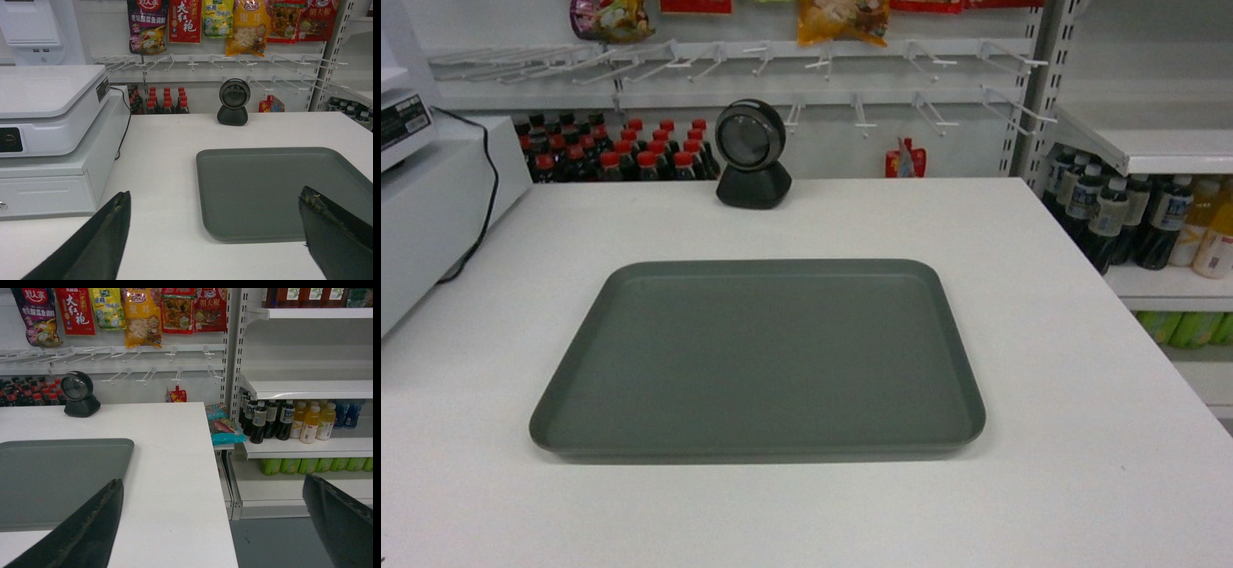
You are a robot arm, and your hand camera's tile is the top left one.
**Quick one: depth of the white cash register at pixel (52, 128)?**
33.0 cm

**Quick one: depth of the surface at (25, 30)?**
53.8 cm

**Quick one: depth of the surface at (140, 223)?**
39.8 cm

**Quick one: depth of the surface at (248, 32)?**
102.4 cm

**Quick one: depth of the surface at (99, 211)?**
8.4 cm

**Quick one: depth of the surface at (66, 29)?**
56.9 cm

